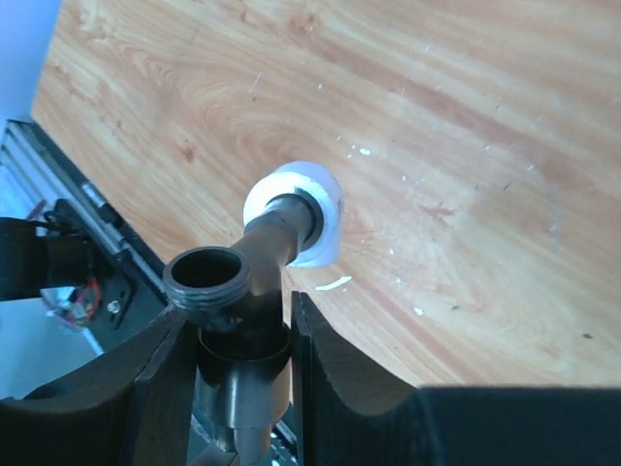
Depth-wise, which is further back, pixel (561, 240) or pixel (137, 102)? pixel (137, 102)
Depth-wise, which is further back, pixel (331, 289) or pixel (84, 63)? pixel (84, 63)
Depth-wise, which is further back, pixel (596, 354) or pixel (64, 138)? pixel (64, 138)
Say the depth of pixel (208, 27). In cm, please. 46.5 cm
